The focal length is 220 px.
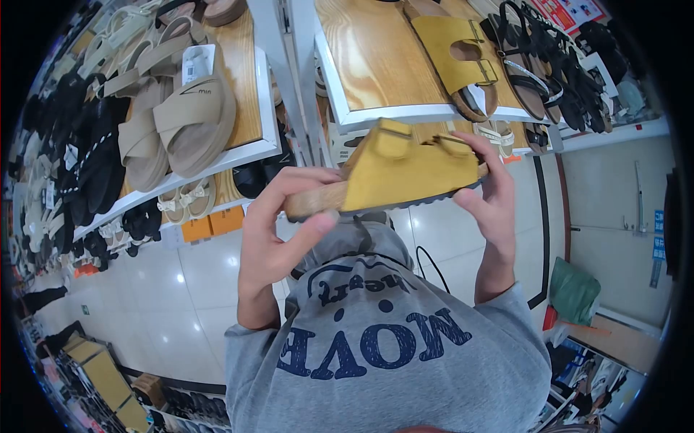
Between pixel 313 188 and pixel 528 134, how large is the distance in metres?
1.033

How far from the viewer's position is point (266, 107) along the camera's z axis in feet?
0.733

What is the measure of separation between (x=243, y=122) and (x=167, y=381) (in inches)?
109.28

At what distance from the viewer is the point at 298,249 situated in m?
0.191

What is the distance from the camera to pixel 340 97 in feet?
0.742

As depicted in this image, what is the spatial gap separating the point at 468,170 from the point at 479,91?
14.1 cm

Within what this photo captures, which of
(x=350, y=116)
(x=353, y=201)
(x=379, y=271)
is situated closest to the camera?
(x=353, y=201)

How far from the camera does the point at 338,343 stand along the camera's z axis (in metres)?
0.254

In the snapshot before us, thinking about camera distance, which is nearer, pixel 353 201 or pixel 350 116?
pixel 353 201

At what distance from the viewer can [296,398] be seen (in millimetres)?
189

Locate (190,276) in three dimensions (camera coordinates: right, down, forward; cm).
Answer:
(-114.6, 38.7, 136.3)

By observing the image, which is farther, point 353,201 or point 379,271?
point 379,271

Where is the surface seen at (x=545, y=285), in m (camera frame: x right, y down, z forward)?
(2.248, 0.673, 1.615)

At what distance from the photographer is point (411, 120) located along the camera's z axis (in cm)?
25.4

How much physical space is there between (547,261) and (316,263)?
2604 millimetres

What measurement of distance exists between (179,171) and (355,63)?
0.245m

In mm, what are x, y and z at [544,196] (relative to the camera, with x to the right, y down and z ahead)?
(2125, -306, 1592)

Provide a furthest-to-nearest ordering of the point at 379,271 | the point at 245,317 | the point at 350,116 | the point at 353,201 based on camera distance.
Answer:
the point at 379,271
the point at 245,317
the point at 350,116
the point at 353,201

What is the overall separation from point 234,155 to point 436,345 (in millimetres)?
321

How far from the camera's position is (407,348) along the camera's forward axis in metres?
0.219

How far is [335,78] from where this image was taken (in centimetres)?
22.5

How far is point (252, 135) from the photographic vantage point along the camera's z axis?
221 millimetres
